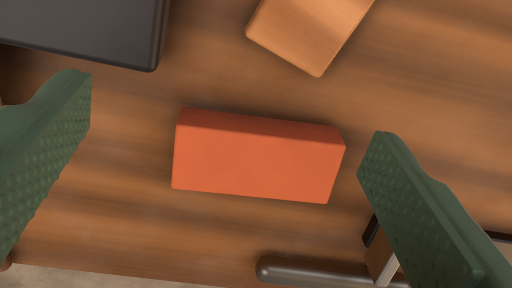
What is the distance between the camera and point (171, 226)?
285 mm

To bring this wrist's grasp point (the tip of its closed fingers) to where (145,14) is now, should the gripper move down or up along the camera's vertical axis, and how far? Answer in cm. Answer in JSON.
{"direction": "up", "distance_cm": 5.5}

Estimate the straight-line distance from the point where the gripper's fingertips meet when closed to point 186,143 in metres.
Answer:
0.081

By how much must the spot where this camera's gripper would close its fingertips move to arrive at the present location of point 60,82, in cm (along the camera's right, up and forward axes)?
(-5.3, 1.3, -2.7)

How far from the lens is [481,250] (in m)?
0.096

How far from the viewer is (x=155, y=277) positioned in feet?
1.022

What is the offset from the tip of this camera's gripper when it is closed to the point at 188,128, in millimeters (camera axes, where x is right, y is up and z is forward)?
(-30, 3, 70)

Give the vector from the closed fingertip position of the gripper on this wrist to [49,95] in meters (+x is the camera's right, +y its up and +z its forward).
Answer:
(-0.052, 0.008, -0.035)

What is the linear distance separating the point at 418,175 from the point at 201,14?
0.143 m

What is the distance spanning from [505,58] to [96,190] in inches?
10.80

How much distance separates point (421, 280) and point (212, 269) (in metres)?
0.227

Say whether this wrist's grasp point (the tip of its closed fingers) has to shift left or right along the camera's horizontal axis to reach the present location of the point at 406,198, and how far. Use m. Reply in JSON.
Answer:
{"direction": "right", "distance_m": 0.054}

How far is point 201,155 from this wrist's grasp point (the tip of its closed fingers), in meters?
0.084

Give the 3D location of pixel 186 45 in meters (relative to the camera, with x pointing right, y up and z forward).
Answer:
(-0.039, 0.055, 0.218)

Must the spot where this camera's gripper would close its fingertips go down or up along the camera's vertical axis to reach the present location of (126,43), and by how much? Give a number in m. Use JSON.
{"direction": "up", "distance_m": 0.043}

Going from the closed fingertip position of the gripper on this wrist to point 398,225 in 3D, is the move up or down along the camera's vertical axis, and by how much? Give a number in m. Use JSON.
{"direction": "down", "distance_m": 0.032}

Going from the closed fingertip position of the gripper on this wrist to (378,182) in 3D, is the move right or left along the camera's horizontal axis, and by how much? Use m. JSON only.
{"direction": "right", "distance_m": 0.052}

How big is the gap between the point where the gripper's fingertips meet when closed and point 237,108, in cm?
9.5

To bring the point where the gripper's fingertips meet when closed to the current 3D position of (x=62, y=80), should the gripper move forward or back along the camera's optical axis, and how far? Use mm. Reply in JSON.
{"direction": "back", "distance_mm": 26}

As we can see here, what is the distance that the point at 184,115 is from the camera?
0.225m
